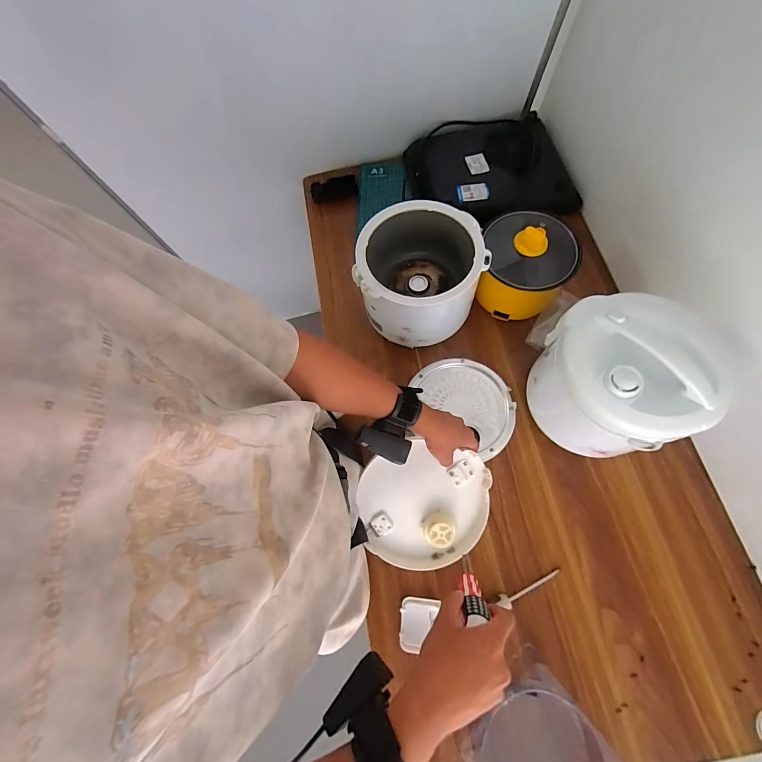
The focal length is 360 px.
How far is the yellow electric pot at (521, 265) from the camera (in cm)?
66.7
